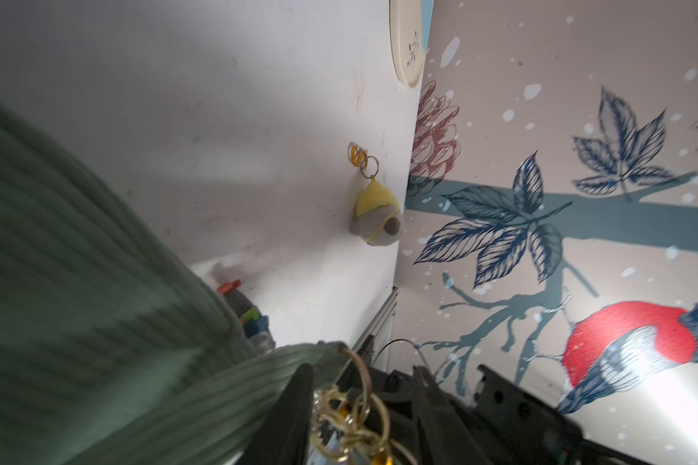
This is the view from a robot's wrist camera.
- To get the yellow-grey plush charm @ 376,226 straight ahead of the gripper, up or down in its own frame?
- down
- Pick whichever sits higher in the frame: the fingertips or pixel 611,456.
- the fingertips
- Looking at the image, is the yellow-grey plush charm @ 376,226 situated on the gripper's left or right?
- right
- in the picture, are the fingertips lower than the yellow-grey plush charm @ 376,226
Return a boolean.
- true
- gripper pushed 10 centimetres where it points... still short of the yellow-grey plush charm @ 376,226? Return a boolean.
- true
